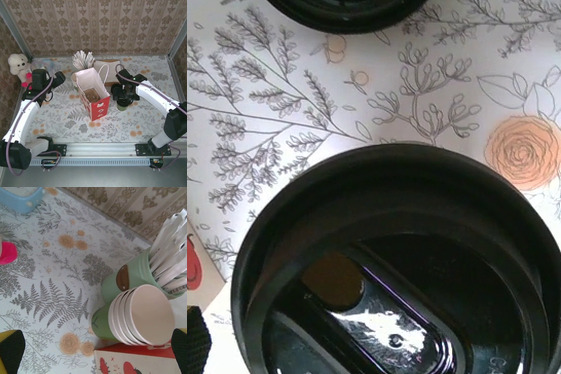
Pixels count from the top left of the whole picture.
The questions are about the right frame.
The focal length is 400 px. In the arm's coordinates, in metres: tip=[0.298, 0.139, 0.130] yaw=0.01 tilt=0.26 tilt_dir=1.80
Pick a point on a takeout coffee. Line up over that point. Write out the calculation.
Takeout coffee: at (400, 282)
Where the gripper would land: (406, 294)
Offset right in the image ≈ -0.002 m
Offset up in the image ≈ 0.003 m
Image right, in the arm's axes = (cos(yaw), sin(yaw)) = (cos(0.01), sin(0.01)) = (1.000, 0.010)
Image up, in the arm's axes = (-sin(yaw), cos(yaw)) = (-0.010, 1.000)
Move = offset right × image right + offset up × image up = -0.002 × (1.000, 0.010) + 0.003 × (-0.010, 1.000) = (-0.002, 0.003) m
New position = tip + move = (0.298, 0.139) + (-0.002, 0.003) = (0.296, 0.142) m
Distance to move = √((-0.002)² + 0.003²) = 0.004 m
Already lined up (within 0.02 m)? 0.004 < 0.02, so yes
